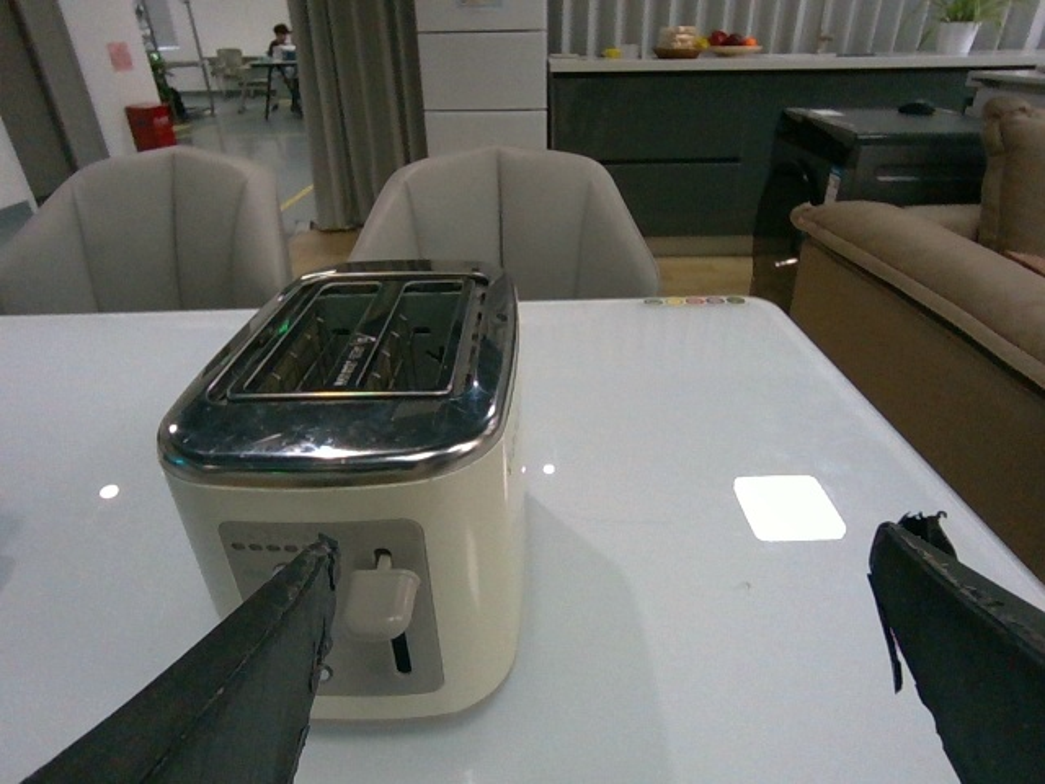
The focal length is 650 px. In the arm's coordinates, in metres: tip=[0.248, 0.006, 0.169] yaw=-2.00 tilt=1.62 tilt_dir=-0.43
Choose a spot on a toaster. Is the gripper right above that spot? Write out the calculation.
Toaster: pixel (351, 492)
Going straight down, the gripper lands: below the picture
Gap right in the picture: about -0.079 m
Gap up in the picture: about 0.131 m
Picture right, in the arm's axes = (cos(yaw), sin(yaw)) = (cos(-2.00), sin(-2.00)) = (-0.416, -0.909)
Picture up, in the arm's axes = (-sin(yaw), cos(yaw)) = (0.909, -0.416)
Move = gap right * picture right + gap up * picture up = -0.079 * (-0.416, -0.909) + 0.131 * (0.909, -0.416) = (0.152, 0.017) m
Target = tip + move = (0.248, 0.006) + (0.152, 0.017) = (0.400, 0.023) m
Length of the move = sqrt(0.152^2 + 0.017^2) = 0.153 m
Lined up (within 0.02 m)? 0.153 >= 0.02, so no
